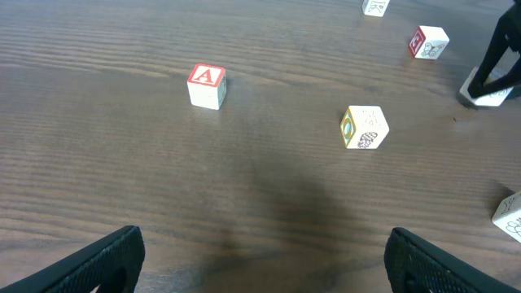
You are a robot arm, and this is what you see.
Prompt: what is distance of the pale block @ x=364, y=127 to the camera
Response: Approx. 230 mm

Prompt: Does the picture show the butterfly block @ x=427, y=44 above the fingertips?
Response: Yes

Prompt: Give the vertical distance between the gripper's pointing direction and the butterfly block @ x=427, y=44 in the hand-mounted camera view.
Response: Up: 43 mm

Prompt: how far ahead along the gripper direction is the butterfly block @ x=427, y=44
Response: Approx. 283 mm

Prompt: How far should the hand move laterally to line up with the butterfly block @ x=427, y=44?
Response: Right: 208 mm

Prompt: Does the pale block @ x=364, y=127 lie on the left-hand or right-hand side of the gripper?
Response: Right

